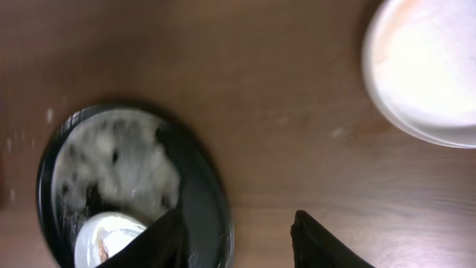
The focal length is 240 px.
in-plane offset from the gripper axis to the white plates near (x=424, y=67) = 20.1 centimetres right and 2.9 centimetres up
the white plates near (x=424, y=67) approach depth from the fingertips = 19.2 centimetres
